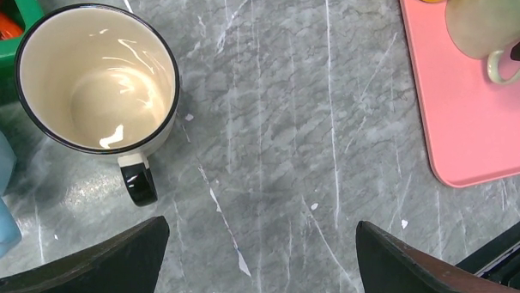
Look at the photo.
- Imagine wiping the image blank with a sideways stroke beginning at the right border. Does the black-rimmed cream mug vanish ahead of the centre point?
- No
- After the wrist spins the camera 180 degrees about its viewing axis, where does the black-rimmed cream mug appear, left or right?
- Right
- Which side edge of the image is the pink tray near (486,129) close to, left or right?
- Right
